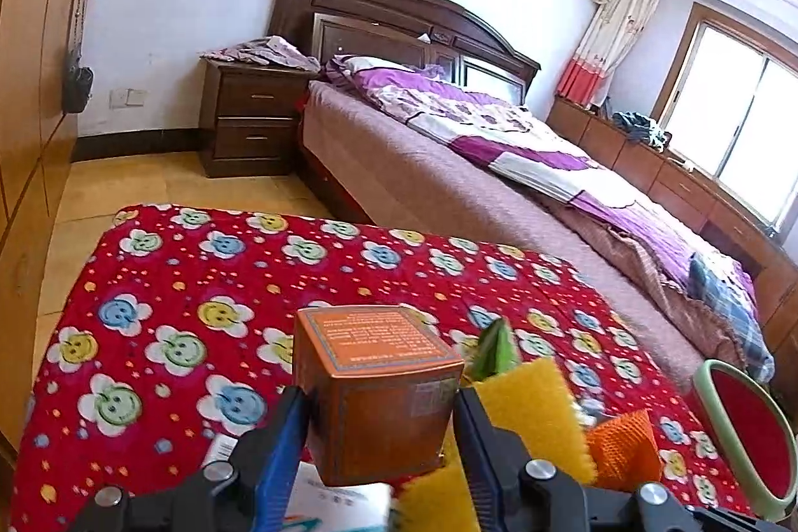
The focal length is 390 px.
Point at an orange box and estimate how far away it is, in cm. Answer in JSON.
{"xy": [374, 391], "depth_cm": 10.3}
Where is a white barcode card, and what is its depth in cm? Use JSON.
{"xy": [326, 525], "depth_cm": 15.1}
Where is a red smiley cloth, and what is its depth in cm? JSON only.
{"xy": [180, 321], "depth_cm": 23.9}
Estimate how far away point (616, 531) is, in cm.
6.1
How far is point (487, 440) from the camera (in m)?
0.090
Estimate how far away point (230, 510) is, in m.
0.068
